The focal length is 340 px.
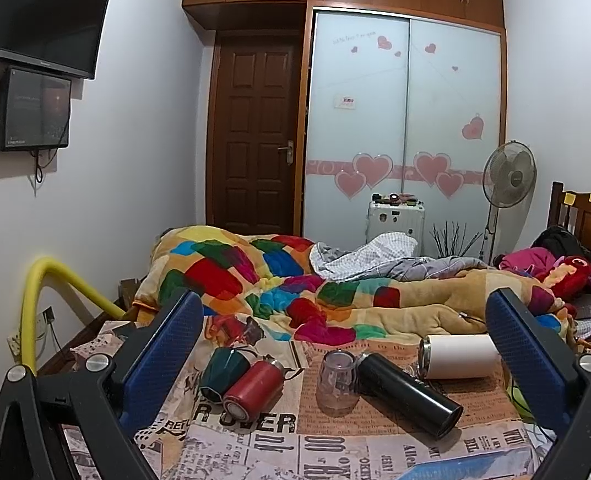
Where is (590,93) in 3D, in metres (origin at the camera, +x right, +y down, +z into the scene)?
(1.484, -0.703, 1.104)

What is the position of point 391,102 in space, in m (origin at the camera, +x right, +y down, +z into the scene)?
(0.672, -0.972, 2.191)

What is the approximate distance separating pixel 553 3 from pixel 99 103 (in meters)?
2.71

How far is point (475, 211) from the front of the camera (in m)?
2.30

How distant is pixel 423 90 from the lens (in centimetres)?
213.4

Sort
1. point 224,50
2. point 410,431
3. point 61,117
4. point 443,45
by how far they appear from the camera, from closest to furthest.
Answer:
point 410,431 → point 61,117 → point 443,45 → point 224,50

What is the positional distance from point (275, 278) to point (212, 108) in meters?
2.25

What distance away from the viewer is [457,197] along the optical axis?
7.550 feet

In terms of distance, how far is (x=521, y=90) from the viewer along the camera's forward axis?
5.971ft

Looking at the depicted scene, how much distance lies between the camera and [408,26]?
2.01 m

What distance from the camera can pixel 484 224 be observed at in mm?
2298

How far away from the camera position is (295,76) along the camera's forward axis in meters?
2.74

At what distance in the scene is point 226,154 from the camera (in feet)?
9.85

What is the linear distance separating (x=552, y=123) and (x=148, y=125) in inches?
102.72

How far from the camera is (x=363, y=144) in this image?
2295mm

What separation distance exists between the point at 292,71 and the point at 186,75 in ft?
3.10

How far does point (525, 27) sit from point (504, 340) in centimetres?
260.6

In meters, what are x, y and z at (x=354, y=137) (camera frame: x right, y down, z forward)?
(0.410, -0.721, 2.290)

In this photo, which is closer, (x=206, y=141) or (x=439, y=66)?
(x=439, y=66)

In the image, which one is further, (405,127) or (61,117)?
(405,127)

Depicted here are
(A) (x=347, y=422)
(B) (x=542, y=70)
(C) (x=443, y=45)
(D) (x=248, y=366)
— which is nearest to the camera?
(A) (x=347, y=422)

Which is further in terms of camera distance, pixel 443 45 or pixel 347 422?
pixel 443 45

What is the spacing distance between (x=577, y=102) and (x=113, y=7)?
2575mm
